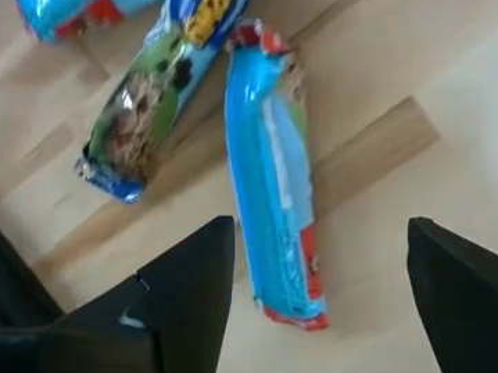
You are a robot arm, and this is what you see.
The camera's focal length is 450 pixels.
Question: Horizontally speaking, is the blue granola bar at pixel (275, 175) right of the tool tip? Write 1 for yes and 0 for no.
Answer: 0

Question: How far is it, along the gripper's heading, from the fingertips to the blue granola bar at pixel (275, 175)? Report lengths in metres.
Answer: About 0.064 m.

